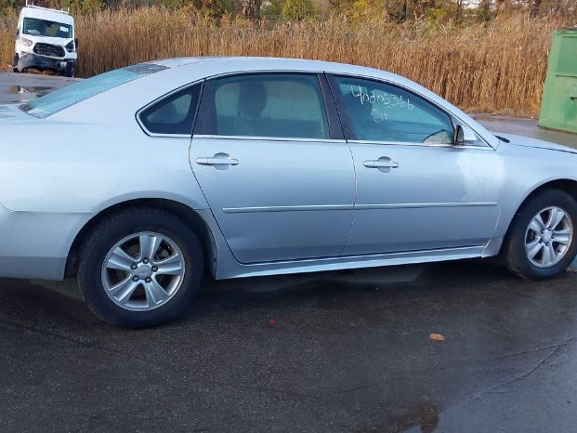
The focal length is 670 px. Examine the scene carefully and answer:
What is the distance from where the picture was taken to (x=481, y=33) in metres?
17.9

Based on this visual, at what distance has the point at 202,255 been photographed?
13.2ft

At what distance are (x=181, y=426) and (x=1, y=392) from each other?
0.90 metres

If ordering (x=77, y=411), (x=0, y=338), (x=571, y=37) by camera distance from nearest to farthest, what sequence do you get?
(x=77, y=411) → (x=0, y=338) → (x=571, y=37)

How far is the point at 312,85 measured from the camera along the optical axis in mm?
4426

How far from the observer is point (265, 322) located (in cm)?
418

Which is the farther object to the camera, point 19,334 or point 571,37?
point 571,37

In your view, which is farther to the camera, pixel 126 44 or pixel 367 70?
pixel 126 44

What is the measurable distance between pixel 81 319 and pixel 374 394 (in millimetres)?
1791

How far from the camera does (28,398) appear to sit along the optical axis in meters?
3.14

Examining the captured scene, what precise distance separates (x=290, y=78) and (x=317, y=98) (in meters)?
0.22

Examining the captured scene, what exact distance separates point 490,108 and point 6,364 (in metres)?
15.5

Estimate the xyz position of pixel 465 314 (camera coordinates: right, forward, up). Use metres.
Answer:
(1.17, 4.51, -0.65)

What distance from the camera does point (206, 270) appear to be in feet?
14.6

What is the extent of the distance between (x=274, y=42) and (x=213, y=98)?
15.3 m

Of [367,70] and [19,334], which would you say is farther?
[367,70]

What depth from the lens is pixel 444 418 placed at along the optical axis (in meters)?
3.24

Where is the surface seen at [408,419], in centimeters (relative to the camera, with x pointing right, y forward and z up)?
(56, 321, -95)

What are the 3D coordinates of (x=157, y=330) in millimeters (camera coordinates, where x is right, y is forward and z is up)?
(-775, 3955, -672)

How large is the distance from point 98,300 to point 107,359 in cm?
36

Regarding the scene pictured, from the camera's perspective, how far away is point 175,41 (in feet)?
71.7

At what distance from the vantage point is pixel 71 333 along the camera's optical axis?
380cm

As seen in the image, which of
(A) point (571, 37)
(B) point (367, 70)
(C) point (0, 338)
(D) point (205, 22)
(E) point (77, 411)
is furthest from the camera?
(D) point (205, 22)
